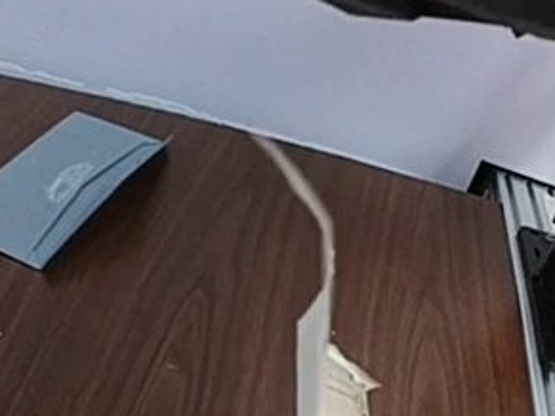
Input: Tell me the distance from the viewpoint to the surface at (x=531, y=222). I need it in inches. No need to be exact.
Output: 27
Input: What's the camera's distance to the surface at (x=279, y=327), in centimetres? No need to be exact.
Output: 48
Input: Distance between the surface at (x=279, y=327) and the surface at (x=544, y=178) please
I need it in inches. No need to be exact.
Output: 17
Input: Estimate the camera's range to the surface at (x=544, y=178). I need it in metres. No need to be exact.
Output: 0.75
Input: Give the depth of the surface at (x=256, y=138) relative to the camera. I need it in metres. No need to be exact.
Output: 0.70
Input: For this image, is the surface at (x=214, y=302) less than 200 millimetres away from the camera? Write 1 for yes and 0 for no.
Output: 0
